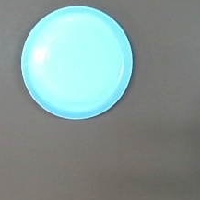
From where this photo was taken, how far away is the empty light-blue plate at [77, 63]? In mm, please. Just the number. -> 615
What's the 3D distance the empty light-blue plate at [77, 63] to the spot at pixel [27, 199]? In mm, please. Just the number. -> 261
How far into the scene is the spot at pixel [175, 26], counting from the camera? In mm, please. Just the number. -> 629
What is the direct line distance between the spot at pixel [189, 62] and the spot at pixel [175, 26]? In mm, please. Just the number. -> 64
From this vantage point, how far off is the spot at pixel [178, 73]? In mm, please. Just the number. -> 634
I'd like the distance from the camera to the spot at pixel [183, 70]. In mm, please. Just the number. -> 634
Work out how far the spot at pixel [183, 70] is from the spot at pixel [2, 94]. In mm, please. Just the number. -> 313
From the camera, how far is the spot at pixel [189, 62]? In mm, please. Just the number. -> 634
